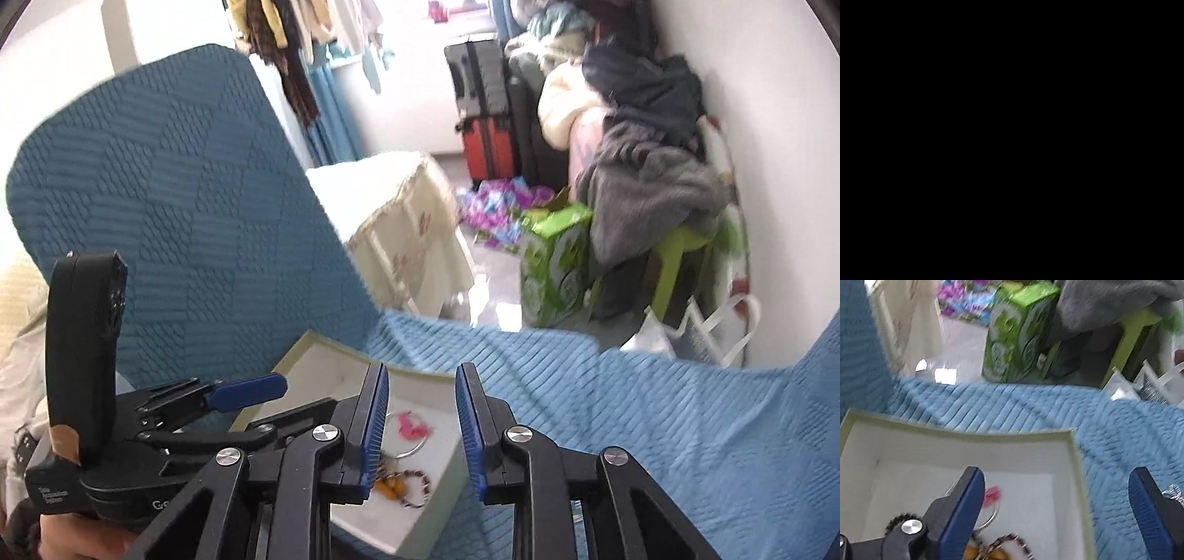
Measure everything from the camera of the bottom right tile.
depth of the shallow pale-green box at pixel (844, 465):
249 mm
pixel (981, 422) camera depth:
399 mm
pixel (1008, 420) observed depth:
406 mm
